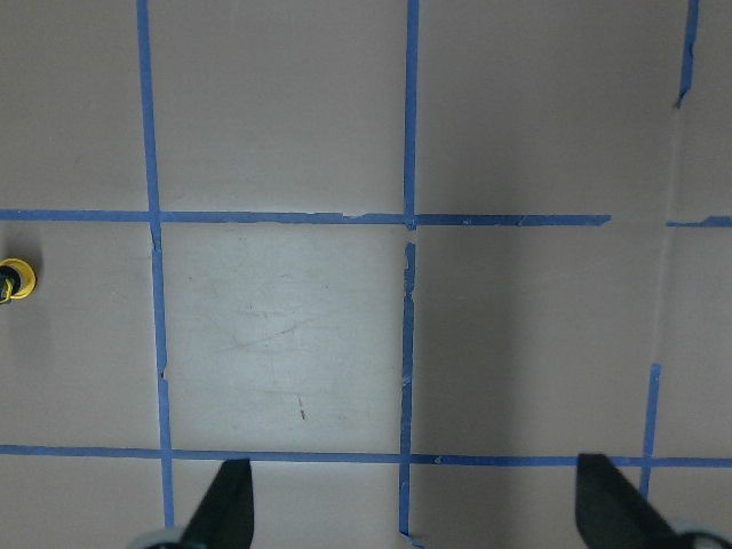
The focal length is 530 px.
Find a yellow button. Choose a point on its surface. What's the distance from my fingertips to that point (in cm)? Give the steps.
Where the fingertips would meet: at (410, 466), depth: about 16.0 cm
Yellow button: at (17, 281), depth: about 49.3 cm
Ahead = object depth - fingertip depth = 49.3 - 16.0 = 33.3 cm
Right of the fingertips: about -34.0 cm
Down from the fingertips: about -5.3 cm
Straight-line distance = sqrt(ahead^2 + right^2 + down^2) = sqrt(33.3^2 + (-34.0)^2 + (-5.3)^2) = 47.9 cm
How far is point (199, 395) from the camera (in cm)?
52.8
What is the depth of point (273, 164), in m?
0.49
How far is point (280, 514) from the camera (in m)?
0.55
